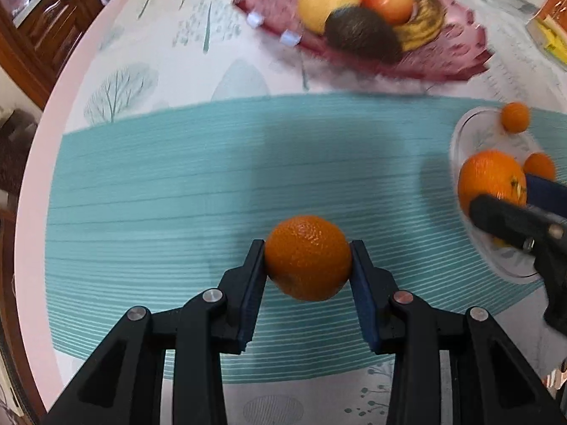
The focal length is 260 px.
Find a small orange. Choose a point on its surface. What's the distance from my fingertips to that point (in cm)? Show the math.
Where the fingertips would meet: pixel (303, 249), depth ≈ 13.1 cm
Small orange: pixel (308, 255), depth ≈ 9.9 cm
Forward = object depth - fingertip depth = 9.9 - 13.1 = -3.2 cm
Right of the fingertips ≈ 0.2 cm
Down from the fingertips ≈ -0.6 cm
Distance = √(forward² + right² + down²) = √((-3.2)² + 0.2² + (-0.6)²) = 3.3 cm
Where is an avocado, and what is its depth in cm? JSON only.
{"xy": [352, 29], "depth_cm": 18.2}
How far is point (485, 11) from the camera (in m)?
0.366
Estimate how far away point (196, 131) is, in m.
0.204
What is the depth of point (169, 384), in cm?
13.2
